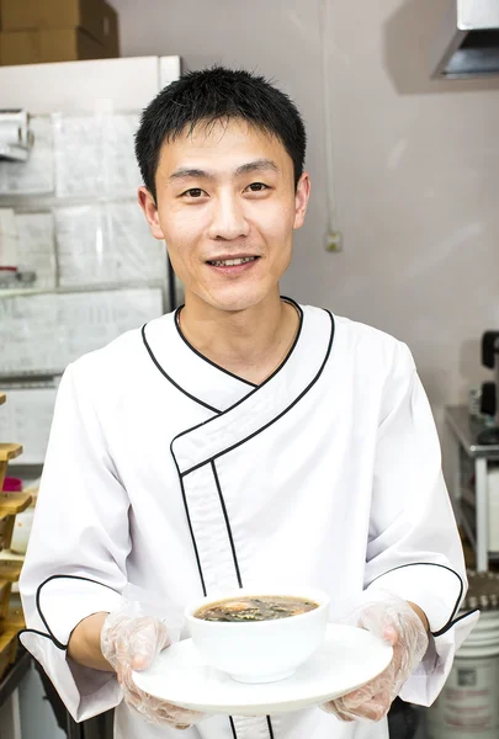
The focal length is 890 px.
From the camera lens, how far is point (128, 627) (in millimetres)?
991

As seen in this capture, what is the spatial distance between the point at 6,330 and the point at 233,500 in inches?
69.4

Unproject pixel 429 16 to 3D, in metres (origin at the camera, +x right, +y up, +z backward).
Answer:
(0.72, 1.41, -3.56)

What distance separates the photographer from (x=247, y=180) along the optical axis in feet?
3.79

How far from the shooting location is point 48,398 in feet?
9.00

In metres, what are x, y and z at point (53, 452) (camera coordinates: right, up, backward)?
(-0.26, -0.11, -1.19)

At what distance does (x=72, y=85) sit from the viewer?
2643 millimetres

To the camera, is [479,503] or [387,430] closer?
[387,430]

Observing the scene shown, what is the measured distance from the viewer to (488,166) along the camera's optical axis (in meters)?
3.62

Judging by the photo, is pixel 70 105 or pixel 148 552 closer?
pixel 148 552

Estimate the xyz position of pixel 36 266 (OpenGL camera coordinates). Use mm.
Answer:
(-651, 314, -2717)

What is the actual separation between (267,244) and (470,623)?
0.57 meters

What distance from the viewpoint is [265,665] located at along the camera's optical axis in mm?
856

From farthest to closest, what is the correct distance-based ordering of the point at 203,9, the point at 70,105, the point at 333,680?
the point at 203,9 → the point at 70,105 → the point at 333,680

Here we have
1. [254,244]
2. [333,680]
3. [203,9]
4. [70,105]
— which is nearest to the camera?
[333,680]

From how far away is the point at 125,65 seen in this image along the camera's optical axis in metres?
2.61

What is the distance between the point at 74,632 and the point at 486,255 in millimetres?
2942

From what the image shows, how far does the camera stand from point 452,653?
3.78ft

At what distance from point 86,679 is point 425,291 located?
2789 mm

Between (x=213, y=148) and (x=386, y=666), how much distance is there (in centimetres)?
66

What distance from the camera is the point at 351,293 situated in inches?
145

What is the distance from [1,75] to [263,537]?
6.53 feet

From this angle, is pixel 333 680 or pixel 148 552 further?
pixel 148 552
